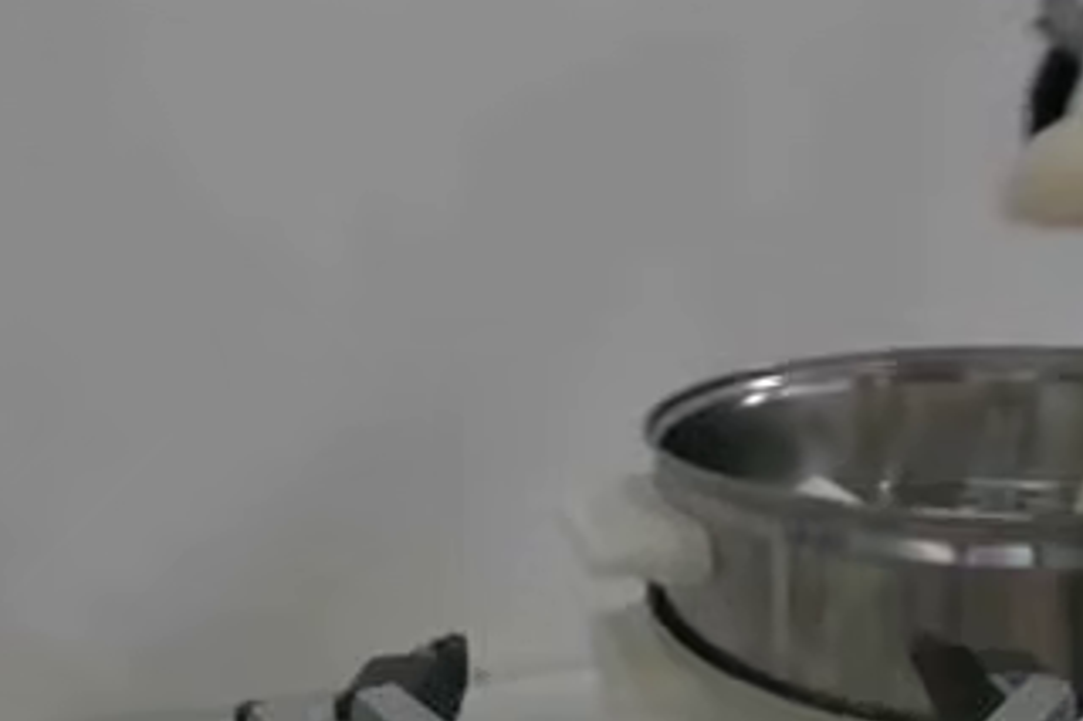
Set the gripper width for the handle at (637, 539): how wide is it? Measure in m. 0.038
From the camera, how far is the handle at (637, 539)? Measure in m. 0.408
